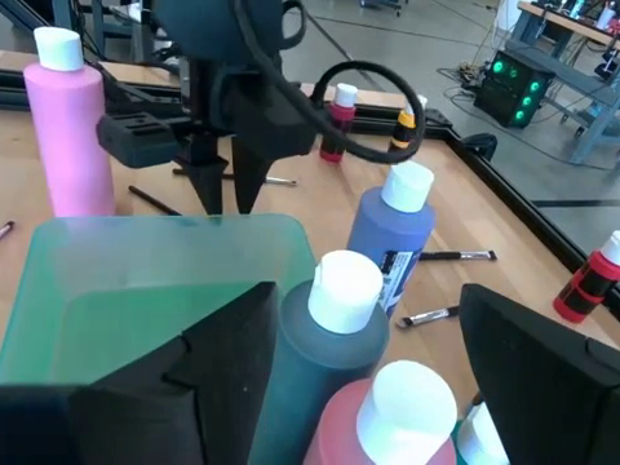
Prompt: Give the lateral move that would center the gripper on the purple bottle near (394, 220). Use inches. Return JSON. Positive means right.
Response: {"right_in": 1.1}

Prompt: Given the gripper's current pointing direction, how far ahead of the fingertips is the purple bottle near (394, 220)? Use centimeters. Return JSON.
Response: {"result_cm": 15.4}

